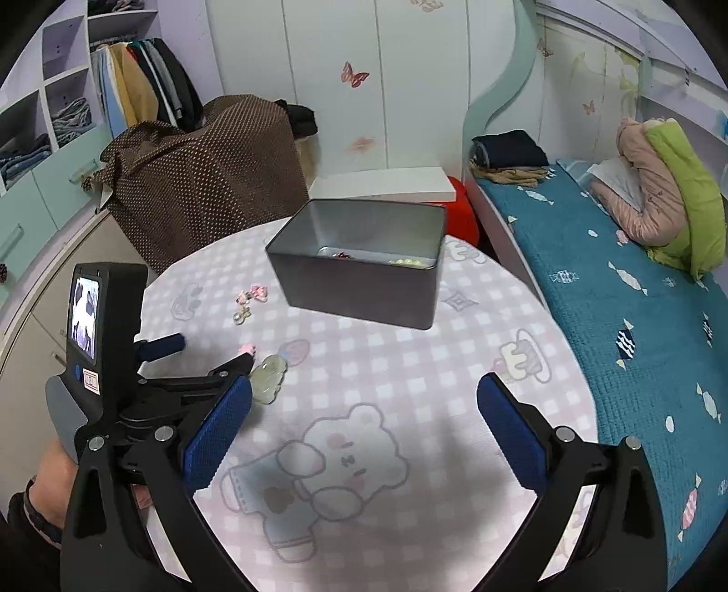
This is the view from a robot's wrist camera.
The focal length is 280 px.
[request] Tell me the distance from the camera to the spot at pixel column 130, row 391. Measure in centimeters. Digits only.
[reply] 11.2
[request] Looking at this photo, what's the depth of the spot at pixel column 513, row 365 in centimeters? Digits only.
[reply] 19.7
[request] The spot at pixel column 310, row 415 is how far from the camera in centimeters? Digits only.
[reply] 19.3
[request] How far apart are the spot at pixel column 310, row 415 and the spot at pixel column 322, row 136 in real space, point to point in centimeters? Digits only.
[reply] 131.5
[request] What's the distance between the spot at pixel column 130, row 391 and the spot at pixel column 447, row 455 in centimeters? Digits only.
[reply] 20.1
[request] Check if the spot at pixel column 262, row 512 is closer to camera than the spot at pixel column 322, row 136.
[reply] Yes.
